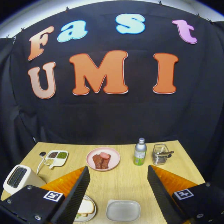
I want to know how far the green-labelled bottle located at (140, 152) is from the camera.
525 millimeters, roughly.
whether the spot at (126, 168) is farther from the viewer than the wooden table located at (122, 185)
yes
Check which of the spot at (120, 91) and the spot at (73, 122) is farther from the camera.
That's the spot at (73, 122).
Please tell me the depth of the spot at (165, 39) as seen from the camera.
543 millimeters, roughly.
